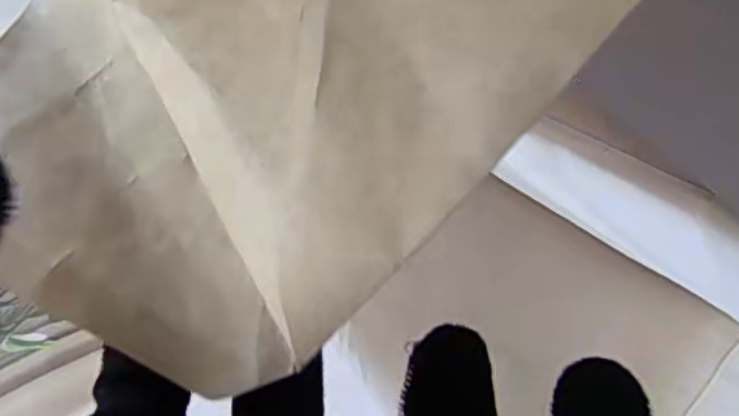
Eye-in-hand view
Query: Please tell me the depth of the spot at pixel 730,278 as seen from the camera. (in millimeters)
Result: 508 mm.
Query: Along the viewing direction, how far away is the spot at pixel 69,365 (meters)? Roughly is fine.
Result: 0.59 m.
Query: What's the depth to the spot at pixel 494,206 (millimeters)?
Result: 603 mm.
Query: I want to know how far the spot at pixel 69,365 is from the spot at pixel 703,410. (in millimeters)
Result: 477 mm.
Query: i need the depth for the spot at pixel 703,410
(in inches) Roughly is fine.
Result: 18 in.
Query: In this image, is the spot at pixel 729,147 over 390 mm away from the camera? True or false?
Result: True.
